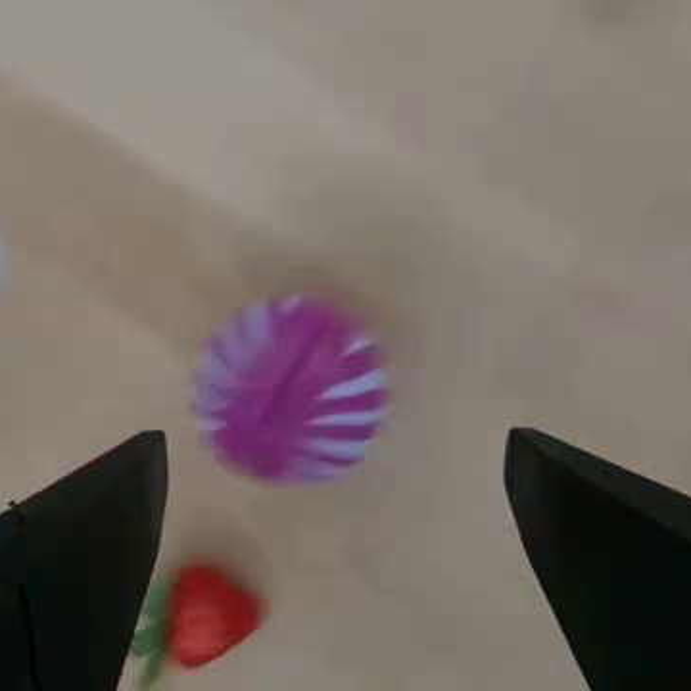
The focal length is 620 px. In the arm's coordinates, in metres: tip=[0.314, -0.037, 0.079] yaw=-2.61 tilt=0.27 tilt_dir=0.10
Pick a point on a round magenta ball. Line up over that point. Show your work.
Round magenta ball: pixel (292, 386)
Where the gripper would land: (368, 369)
Gap right in the image ≈ -0.019 m
Gap up in the image ≈ -0.005 m
Image right, in the arm's axes = (cos(yaw), sin(yaw)) = (cos(-2.61), sin(-2.61)) = (-0.862, -0.507)
Image up, in the arm's axes = (-sin(yaw), cos(yaw)) = (0.507, -0.862)
Move = gap right × image right + gap up × image up = -0.019 × (-0.862, -0.507) + (-0.005) × (0.507, -0.862) = (0.014, 0.014) m
Goal = tip + move = (0.314, -0.037) + (0.014, 0.014) = (0.328, -0.023) m
Length of the move = √(0.014² + 0.014²) = 0.01980 m
Lined up before moving (within 0.02 m)? 0.01980 < 0.02, so yes
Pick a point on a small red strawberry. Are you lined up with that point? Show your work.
Small red strawberry: pixel (212, 613)
Where the gripper would land: (368, 369)
Gap right in the image ≈ -0.047 m
Gap up in the image ≈ -0.085 m
Image right, in the arm's axes = (cos(yaw), sin(yaw)) = (cos(-2.61), sin(-2.61)) = (-0.862, -0.507)
Image up, in the arm's axes = (-sin(yaw), cos(yaw)) = (0.507, -0.862)
Move = gap right × image right + gap up × image up = -0.047 × (-0.862, -0.507) + (-0.085) × (0.507, -0.862) = (-0.003, 0.097) m
Goal = tip + move = (0.314, -0.037) + (-0.003, 0.097) = (0.311, 0.060) m
Length of the move = √((-0.003)² + 0.097²) = 0.097 m
Lined up (within 0.02 m)? 0.097 ≥ 0.02, so no
